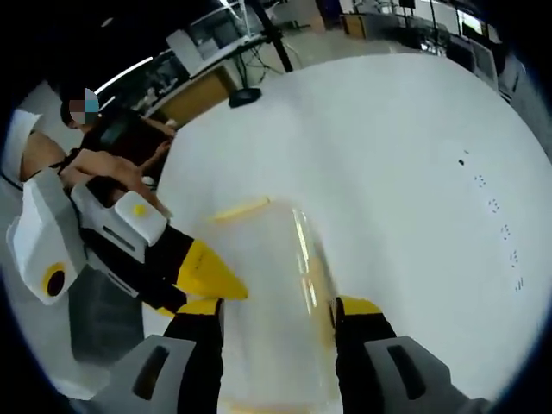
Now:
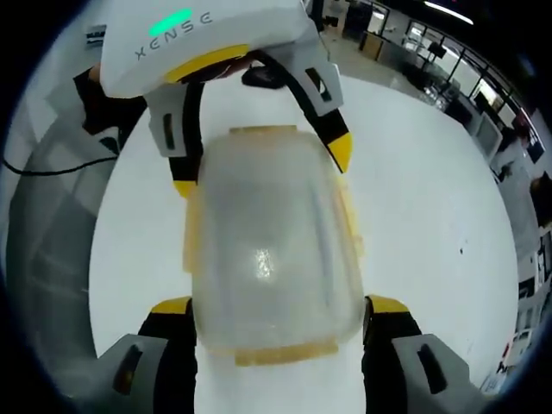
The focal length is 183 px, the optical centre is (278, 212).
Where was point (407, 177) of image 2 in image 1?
[371, 117]
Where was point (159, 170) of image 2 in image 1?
[184, 183]
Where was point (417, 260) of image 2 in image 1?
[395, 180]
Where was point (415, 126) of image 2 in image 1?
[382, 76]
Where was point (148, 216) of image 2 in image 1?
[180, 211]
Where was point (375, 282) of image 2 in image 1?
[343, 207]
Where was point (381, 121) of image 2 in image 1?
[343, 86]
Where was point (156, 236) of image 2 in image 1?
[185, 221]
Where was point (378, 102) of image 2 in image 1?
[341, 72]
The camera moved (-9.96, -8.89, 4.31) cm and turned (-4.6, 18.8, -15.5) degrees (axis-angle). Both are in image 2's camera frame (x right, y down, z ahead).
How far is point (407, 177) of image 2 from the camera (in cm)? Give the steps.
Match in image 1: (371, 117)
Lens distortion: too large to triangulate
Estimated depth ≈ 24.0 cm
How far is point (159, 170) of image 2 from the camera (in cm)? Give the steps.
Match in image 1: (184, 183)
Lens distortion: too large to triangulate
Estimated depth ≈ 21.3 cm
